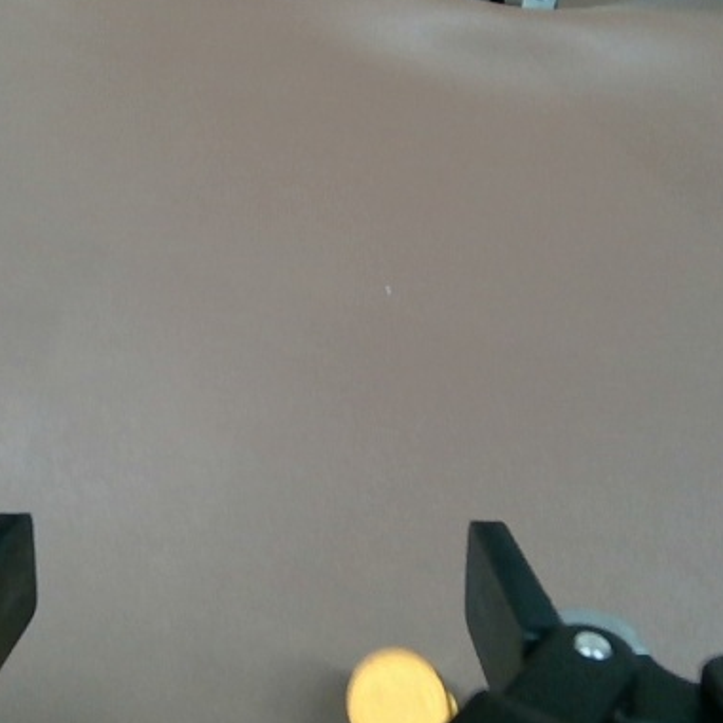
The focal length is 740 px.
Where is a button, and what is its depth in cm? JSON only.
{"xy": [397, 695], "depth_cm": 28.2}
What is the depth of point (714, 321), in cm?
41.2
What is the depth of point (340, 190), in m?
0.502
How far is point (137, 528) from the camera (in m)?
0.410
